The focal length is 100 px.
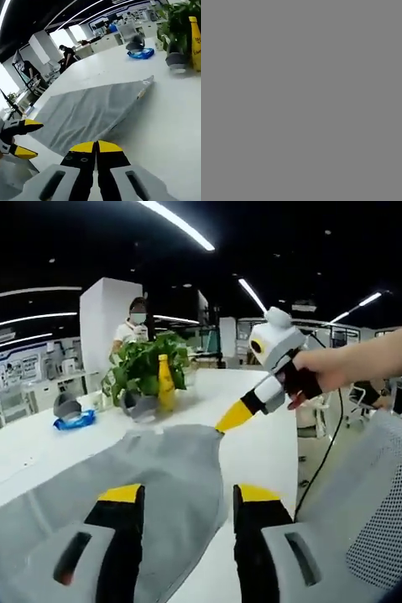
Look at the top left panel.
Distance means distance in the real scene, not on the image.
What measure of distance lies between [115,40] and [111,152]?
2.758 metres

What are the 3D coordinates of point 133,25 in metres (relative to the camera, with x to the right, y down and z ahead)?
(0.907, -1.891, 1.932)

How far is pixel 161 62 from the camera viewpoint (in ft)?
1.294

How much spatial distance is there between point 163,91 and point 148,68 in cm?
17.5

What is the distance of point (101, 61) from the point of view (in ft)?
2.593

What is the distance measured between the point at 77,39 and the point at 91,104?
20.093 feet

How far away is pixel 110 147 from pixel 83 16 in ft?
23.500

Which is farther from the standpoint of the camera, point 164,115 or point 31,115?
point 31,115

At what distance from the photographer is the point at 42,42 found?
3.317 metres

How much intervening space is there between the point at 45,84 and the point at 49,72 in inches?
48.54

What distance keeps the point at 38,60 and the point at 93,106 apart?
490.5 cm

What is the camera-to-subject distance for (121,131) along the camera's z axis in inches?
10.04

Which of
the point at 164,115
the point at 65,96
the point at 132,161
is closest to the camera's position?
the point at 132,161

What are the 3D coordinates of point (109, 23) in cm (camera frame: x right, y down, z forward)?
(59.0, -428.2, 431.9)

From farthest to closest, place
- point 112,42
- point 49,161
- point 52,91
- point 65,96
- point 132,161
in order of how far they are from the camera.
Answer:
point 112,42
point 52,91
point 65,96
point 49,161
point 132,161

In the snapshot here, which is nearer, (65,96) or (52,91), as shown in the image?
(65,96)

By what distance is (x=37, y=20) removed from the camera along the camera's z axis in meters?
2.245

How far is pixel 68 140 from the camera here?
1.008 ft

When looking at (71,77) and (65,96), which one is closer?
(65,96)

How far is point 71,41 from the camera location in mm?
5057

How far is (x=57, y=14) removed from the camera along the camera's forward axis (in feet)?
8.787

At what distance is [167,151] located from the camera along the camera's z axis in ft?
0.517

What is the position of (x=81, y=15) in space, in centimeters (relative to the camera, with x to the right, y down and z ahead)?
(-100.3, -515.4, 430.9)
